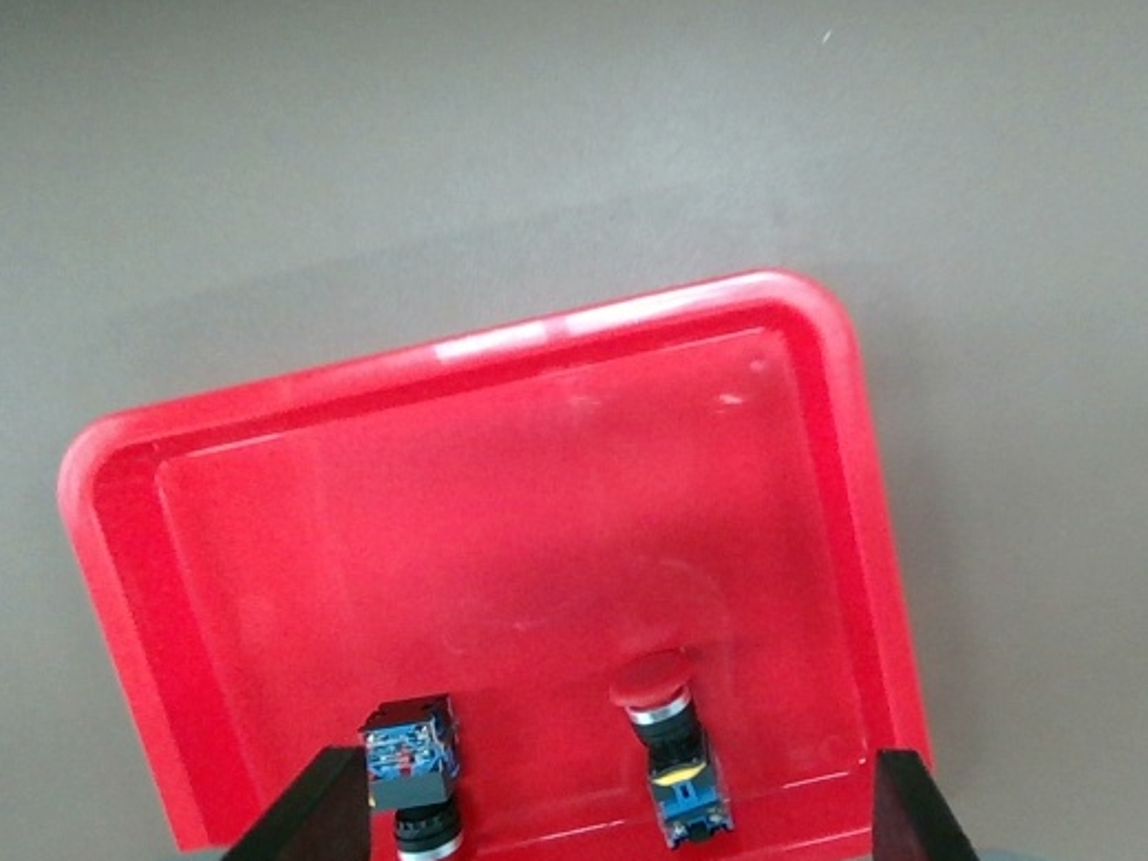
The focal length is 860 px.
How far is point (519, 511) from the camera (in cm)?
38.0
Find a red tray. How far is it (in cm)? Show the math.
Pixel: (495, 500)
Endpoints: (130, 710), (894, 546)
Span in the image = √((894 - 130)² + (710 - 546)²) = 781 px
Physical span ≈ 33.0 cm
Depth = focal length · physical span / span in the image = 860 · 33.0 / 781 = 36.3 cm
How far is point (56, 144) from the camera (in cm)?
35.1
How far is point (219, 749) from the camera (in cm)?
38.2
